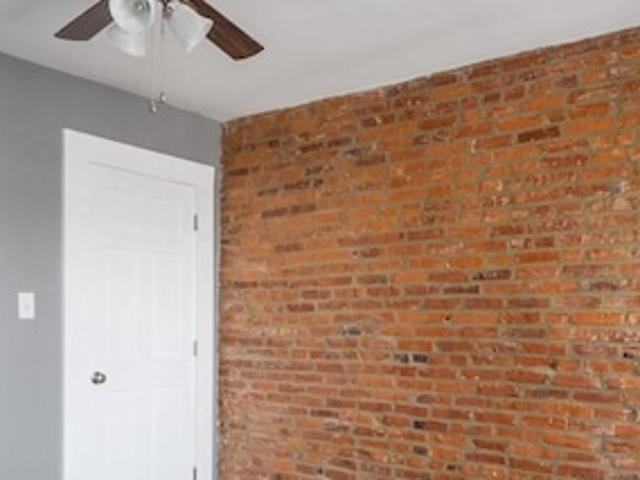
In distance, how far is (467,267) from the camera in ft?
10.2

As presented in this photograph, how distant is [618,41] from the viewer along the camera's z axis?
9.36ft

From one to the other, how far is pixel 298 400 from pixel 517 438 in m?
1.26

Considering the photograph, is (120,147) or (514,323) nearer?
(514,323)

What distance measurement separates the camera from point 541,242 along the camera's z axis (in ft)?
9.54

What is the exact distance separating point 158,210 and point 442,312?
1710 millimetres

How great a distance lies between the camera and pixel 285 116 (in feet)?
12.7

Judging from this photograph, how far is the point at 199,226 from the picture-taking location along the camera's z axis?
3945 millimetres

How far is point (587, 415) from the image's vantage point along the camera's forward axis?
8.82 feet

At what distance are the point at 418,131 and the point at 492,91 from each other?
0.40 meters

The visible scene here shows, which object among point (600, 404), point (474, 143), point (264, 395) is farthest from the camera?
point (264, 395)

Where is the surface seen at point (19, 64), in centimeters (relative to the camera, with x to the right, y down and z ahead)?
(-141, -80, 308)

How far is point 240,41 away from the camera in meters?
2.22

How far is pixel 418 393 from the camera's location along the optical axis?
3165 millimetres

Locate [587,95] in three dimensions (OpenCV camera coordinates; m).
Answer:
(1.13, -0.59, 2.89)

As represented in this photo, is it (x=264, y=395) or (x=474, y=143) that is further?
(x=264, y=395)

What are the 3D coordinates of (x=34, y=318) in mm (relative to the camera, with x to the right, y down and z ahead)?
(-1370, 385, 2995)

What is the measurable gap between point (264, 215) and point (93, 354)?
50.8 inches

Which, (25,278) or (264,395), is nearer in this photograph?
(25,278)

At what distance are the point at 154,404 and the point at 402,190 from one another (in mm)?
1817

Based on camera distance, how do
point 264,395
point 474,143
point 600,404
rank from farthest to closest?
point 264,395 > point 474,143 > point 600,404

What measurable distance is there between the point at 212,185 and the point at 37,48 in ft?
4.36

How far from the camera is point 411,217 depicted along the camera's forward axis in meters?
3.31
